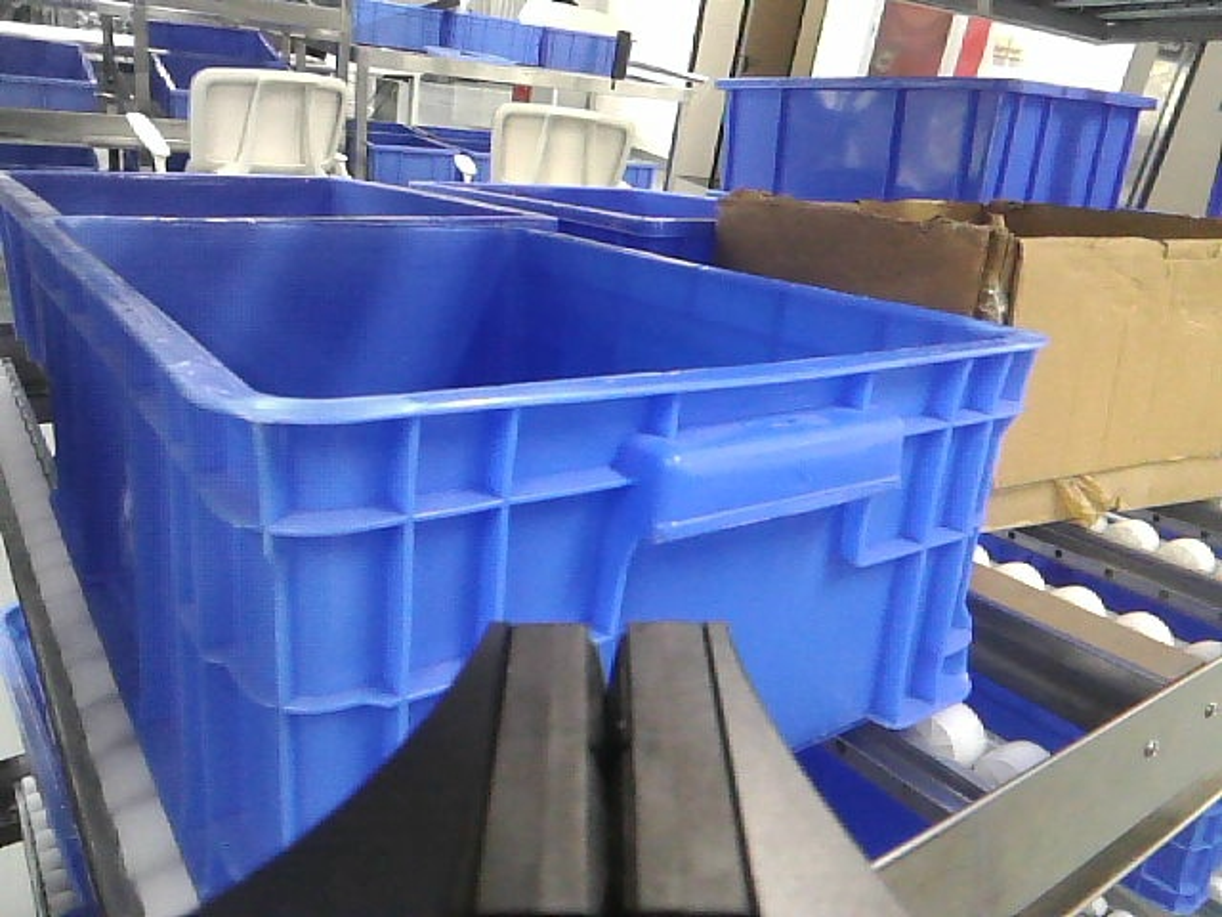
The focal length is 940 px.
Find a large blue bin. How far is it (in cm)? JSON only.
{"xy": [516, 400], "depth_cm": 23.4}
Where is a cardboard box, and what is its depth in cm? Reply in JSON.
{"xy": [1070, 327], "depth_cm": 57.0}
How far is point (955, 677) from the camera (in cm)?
40.5
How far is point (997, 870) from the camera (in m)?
0.343
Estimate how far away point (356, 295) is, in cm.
61.5
